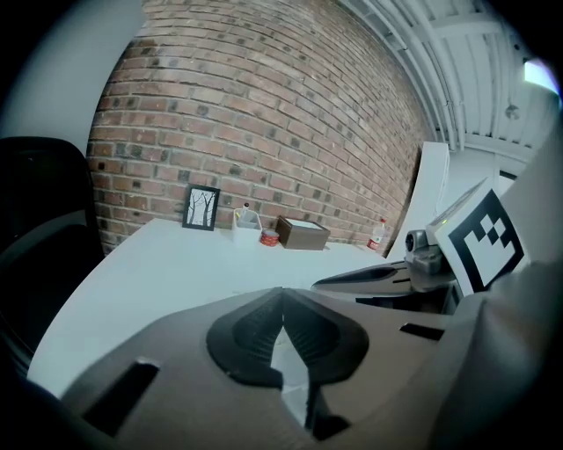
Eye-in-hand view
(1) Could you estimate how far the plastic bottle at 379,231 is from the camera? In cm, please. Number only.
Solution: 68.2
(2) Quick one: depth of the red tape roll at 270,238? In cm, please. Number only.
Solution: 46.9
